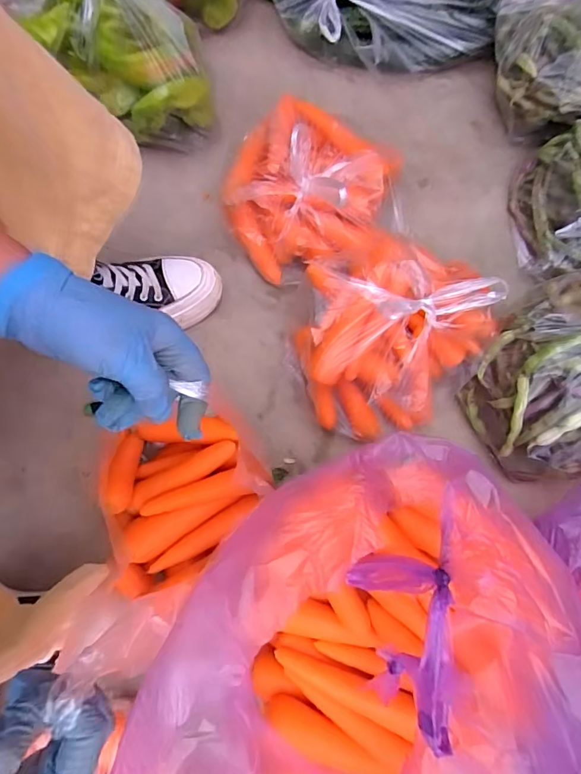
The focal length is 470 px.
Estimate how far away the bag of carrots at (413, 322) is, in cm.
55.8
